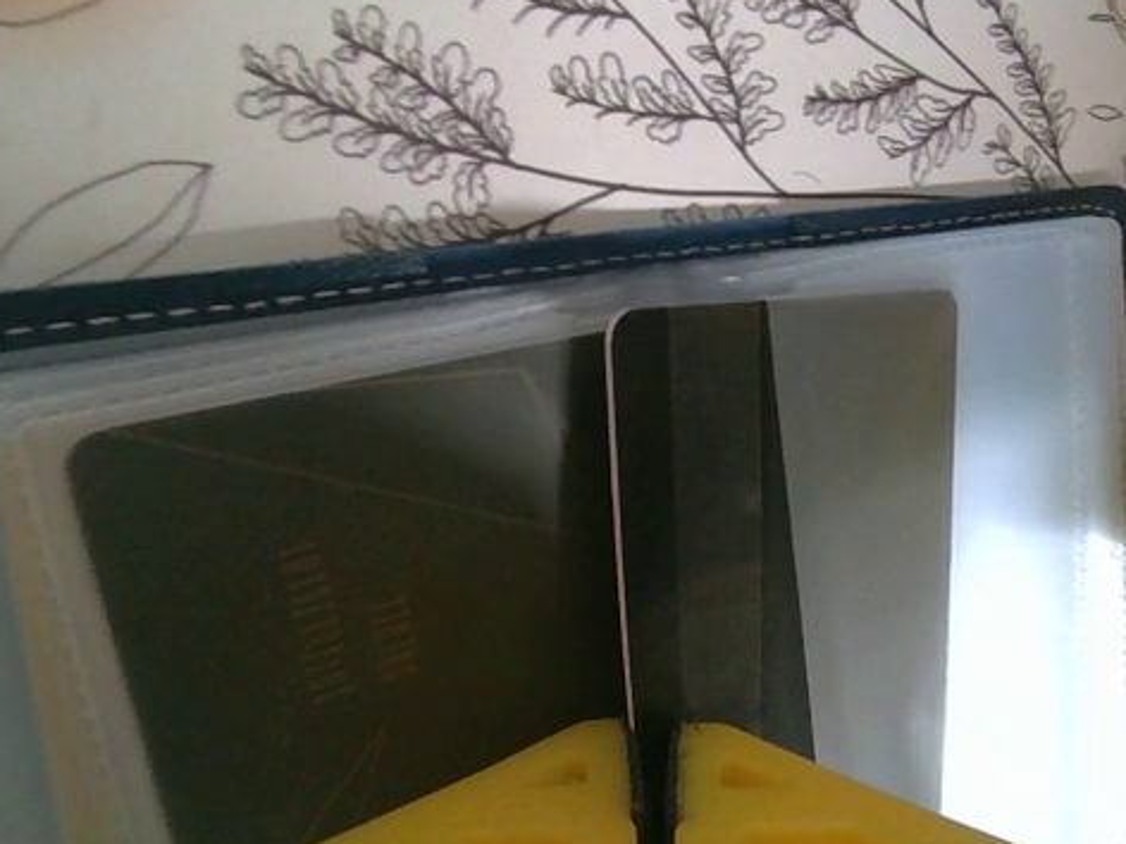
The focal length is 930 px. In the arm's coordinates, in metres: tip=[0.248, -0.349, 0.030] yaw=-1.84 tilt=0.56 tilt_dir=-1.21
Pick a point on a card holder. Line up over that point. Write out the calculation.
Card holder: at (60, 840)
Where the gripper would land: (622, 739)
Offset right in the image ≈ -0.052 m
Offset up in the image ≈ 0.002 m
Image right, in the arm's axes = (cos(yaw), sin(yaw)) = (cos(-1.84), sin(-1.84)) = (-0.266, -0.964)
Image up, in the arm's axes = (-sin(yaw), cos(yaw)) = (0.964, -0.266)
Move = offset right × image right + offset up × image up = -0.052 × (-0.266, -0.964) + 0.002 × (0.964, -0.266) = (0.016, 0.050) m
Goal = tip + move = (0.248, -0.349) + (0.016, 0.050) = (0.264, -0.299) m
Distance to move = √(0.016² + 0.050²) = 0.052 m
Lined up before moving (within 0.02 m)? 0.052 ≥ 0.02, so no
